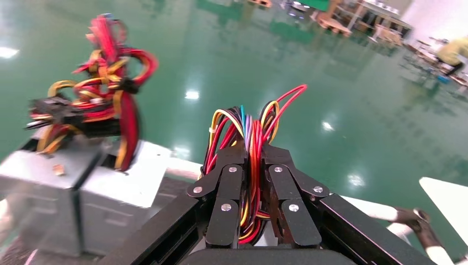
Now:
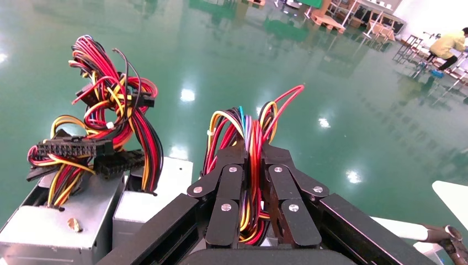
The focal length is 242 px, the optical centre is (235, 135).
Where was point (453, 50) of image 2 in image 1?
[460, 56]
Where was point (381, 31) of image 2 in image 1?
[387, 35]
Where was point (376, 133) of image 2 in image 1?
[377, 136]
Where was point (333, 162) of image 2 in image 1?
[332, 163]
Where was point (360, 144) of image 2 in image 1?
[361, 146]
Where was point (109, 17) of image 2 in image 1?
[118, 16]
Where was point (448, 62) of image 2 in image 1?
[455, 68]
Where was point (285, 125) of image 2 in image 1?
[286, 124]
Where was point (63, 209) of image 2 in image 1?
[51, 157]
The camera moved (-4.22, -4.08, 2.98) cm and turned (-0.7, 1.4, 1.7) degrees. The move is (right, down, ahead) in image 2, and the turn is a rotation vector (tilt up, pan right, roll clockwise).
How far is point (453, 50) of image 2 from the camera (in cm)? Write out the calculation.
In image 1: (460, 56)
Lens distortion: small
Corrected for the turn = (460, 56) rotated by (0.7, -1.4, -1.7) degrees = (448, 48)
Parallax in x = 448 − 453 = -5 px, too small to triangulate
Estimated depth ≈ 425.3 cm
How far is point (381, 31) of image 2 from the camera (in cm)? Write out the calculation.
In image 1: (387, 35)
Lens distortion: small
Corrected for the turn = (387, 35) rotated by (0.7, -1.4, -1.7) degrees = (377, 29)
Parallax in x = 377 − 381 = -4 px, too small to triangulate
Estimated depth ≈ 544.3 cm
